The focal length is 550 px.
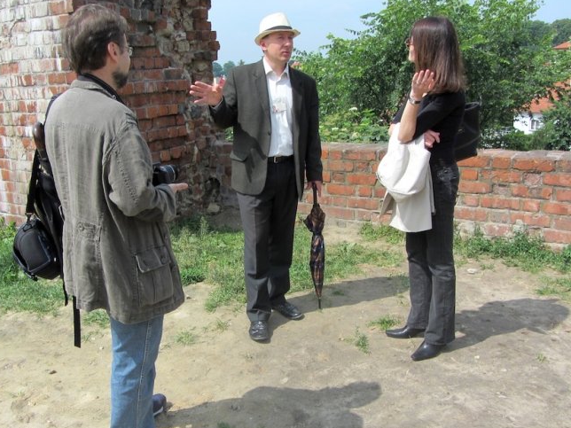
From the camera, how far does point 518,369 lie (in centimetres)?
317

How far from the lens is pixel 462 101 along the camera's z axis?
10.0 feet

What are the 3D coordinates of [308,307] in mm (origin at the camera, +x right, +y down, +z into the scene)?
(171, 690, 4063)

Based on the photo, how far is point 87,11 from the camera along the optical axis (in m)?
2.00

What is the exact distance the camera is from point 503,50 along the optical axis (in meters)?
13.6

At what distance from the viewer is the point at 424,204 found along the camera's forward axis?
3135 mm

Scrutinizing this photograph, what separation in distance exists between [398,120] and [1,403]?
276cm

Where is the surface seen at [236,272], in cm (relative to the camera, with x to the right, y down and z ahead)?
(-41, 49, 461)

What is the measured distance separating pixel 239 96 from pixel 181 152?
7.68 ft

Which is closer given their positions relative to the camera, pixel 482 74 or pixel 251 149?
pixel 251 149

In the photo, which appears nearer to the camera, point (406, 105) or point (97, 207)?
point (97, 207)

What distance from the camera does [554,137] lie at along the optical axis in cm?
2024

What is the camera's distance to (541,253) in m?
4.76

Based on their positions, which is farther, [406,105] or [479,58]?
[479,58]

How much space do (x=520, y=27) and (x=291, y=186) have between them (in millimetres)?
12438

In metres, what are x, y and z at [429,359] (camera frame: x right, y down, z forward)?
(0.85, 0.86, 3.31)

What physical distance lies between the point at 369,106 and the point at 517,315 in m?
9.54

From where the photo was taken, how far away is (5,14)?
497 cm

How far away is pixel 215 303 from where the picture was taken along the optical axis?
13.4 ft

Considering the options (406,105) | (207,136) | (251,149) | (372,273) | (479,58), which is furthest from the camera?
(479,58)

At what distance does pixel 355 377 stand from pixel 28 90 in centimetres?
394

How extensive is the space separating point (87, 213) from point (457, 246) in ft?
12.5

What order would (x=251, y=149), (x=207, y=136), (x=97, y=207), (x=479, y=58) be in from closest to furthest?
(x=97, y=207), (x=251, y=149), (x=207, y=136), (x=479, y=58)
